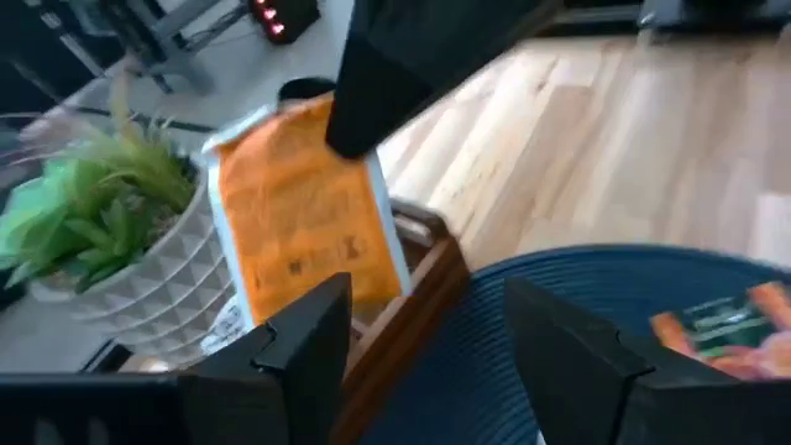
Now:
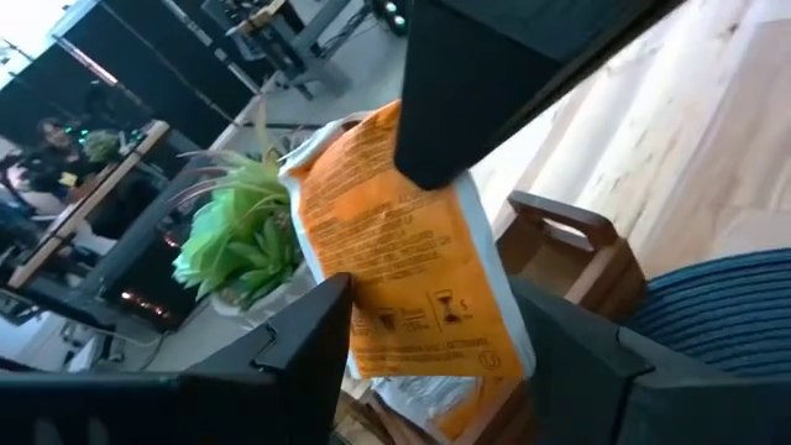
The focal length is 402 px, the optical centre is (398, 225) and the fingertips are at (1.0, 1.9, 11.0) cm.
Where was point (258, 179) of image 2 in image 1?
[109, 154]
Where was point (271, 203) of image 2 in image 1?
[119, 180]
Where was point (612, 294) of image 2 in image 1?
[444, 281]
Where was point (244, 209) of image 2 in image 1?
[86, 184]
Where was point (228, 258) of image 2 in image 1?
[62, 237]
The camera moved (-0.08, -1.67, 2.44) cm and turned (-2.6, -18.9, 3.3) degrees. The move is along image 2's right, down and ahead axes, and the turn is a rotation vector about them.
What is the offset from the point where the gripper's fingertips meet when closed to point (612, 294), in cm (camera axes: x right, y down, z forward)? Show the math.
In image 1: (444, 281)
Lens distortion: small
With the camera's turn undone = (444, 281) rotated by (2.6, 18.9, -3.3) degrees = (591, 260)
Disparity in y = 260 - 294 = -34 px
Pixels from centre = 260 - 225 = 35 px
Depth = (focal length * move down - pixels from centre * move ahead) / disparity = (402 * (-1.67) - 35 * 2.44) / (-34) = (-671.34 - 85.4) / (-34) = -756.74 / (-34) = 22.3 cm
Right of the camera = (x - centre x) * depth / focal length = (612 - 398) * 22.3 / 402 = 11.9 cm
Down from the camera = (y - centre y) * depth / focal length = (294 - 225) * 22.3 / 402 = 3.8 cm
From the fingertips = (right, down, depth) - fingertips = (11.9, 3.8, 22.3) - (1.0, 1.9, 11.0) = (10.9, 1.9, 11.3) cm
Would the fingertips close on that exact spot? no
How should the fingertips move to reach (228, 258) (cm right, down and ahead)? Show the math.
In image 1: (62, 237)
Lens distortion: small
With the camera's turn undone = (62, 237) rotated by (2.6, 18.9, -3.3) degrees = (244, 231)
Disparity in y = 231 - 258 = -27 px
Pixels from centre = 231 - 225 = 6 px
Depth = (focal length * move down - pixels from centre * move ahead) / disparity = (402 * (-1.67) - 6 * 2.44) / (-27) = (-671.34 - 14.64) / (-27) = -685.98 / (-27) = 25.4 cm
Right of the camera: about -10.9 cm
Down from the camera: about 2.1 cm
From the fingertips = (right, down, depth) - fingertips = (-10.9, 2.1, 25.4) - (1.0, 1.9, 11.0) = (-11.9, 0.2, 14.4) cm
Would the fingertips close on that exact spot? no
